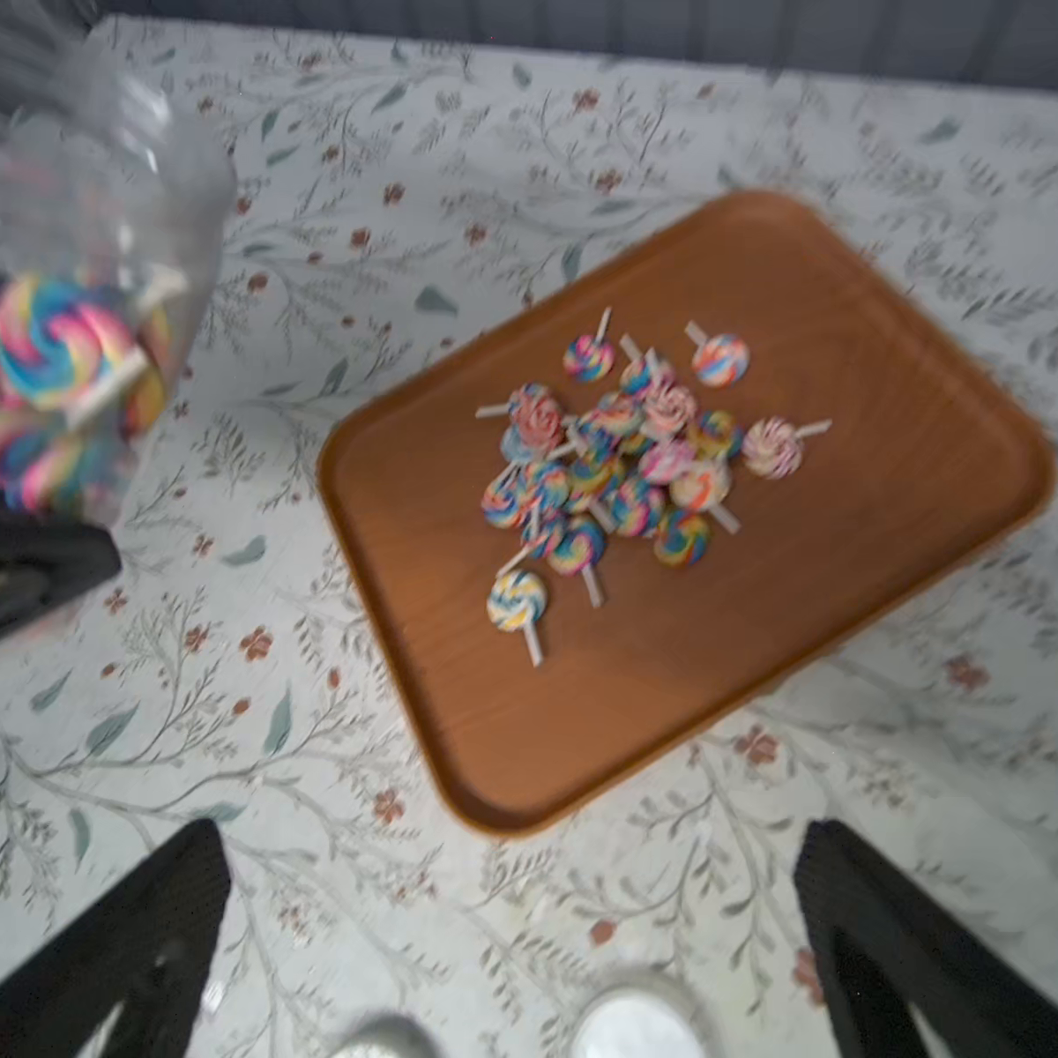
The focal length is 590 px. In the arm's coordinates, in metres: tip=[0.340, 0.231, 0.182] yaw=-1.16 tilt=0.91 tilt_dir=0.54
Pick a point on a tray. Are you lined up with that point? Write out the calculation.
Tray: pixel (799, 642)
Spot straight below the gripper: (588, 833)
Gap right in the image: about 0.094 m
Gap up in the image: about 0.070 m
Image right, in the arm's axes = (cos(yaw), sin(yaw)) = (cos(-1.16), sin(-1.16)) = (0.399, -0.917)
Image up, in the arm's axes = (-sin(yaw), cos(yaw)) = (0.917, 0.399)
Move = gap right * image right + gap up * image up = 0.094 * (0.399, -0.917) + 0.070 * (0.917, 0.399) = (0.102, -0.058) m
New position = tip + move = (0.340, 0.231) + (0.102, -0.058) = (0.442, 0.173) m
Distance to move = sqrt(0.102^2 + (-0.058)^2) = 0.117 m
Lined up (within 0.02 m)? 0.117 >= 0.02, so no
